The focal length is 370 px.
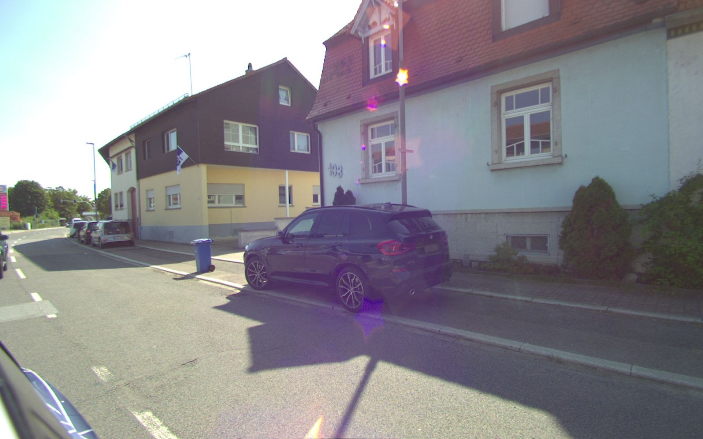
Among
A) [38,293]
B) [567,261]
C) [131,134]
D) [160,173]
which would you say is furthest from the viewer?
[131,134]

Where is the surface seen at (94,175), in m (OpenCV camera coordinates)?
(-23.23, -3.89, 33.69)

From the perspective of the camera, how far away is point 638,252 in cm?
646

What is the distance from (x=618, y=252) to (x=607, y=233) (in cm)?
36

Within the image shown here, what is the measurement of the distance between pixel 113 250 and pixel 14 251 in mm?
7395

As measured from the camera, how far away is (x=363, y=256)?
546 cm

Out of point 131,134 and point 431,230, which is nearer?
point 431,230

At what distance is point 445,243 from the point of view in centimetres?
593

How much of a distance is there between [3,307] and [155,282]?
2.92m

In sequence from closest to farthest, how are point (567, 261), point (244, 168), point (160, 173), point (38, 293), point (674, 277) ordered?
point (674, 277) < point (567, 261) < point (38, 293) < point (244, 168) < point (160, 173)

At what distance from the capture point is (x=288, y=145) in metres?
22.6

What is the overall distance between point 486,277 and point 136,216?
2693 cm

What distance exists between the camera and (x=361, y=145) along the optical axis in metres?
11.3

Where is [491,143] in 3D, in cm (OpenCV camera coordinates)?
(344, -172, 861)

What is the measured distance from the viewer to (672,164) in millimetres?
6459

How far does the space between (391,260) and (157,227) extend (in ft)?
71.6

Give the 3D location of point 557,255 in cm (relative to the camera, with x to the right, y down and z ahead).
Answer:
(447, 77, 772)

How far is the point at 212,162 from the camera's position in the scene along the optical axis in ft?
63.1

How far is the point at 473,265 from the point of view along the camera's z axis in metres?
8.72

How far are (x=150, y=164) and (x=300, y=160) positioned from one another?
9.70 meters

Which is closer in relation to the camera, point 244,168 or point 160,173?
point 244,168

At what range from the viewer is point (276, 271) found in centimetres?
742

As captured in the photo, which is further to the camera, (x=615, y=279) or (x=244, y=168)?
(x=244, y=168)
